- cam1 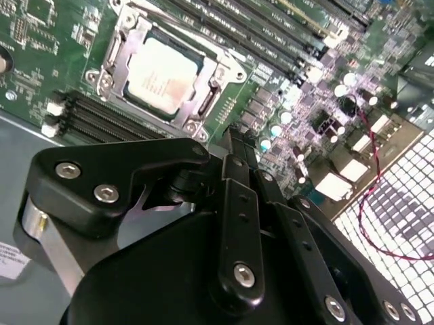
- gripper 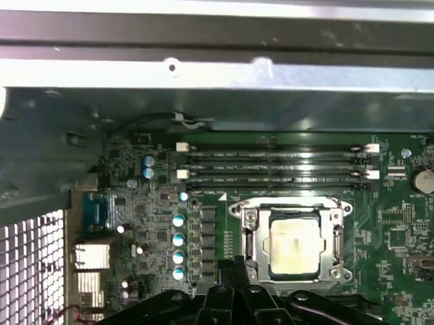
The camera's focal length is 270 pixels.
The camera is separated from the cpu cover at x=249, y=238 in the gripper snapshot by 214 millimetres.
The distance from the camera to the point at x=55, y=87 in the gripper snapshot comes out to 68 millimetres.
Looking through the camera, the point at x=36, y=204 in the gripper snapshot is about 146 millimetres away.
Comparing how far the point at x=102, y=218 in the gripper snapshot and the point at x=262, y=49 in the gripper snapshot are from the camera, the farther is the point at x=102, y=218 in the gripper snapshot.
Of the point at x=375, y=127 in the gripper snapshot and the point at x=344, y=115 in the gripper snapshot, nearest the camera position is the point at x=344, y=115 in the gripper snapshot.
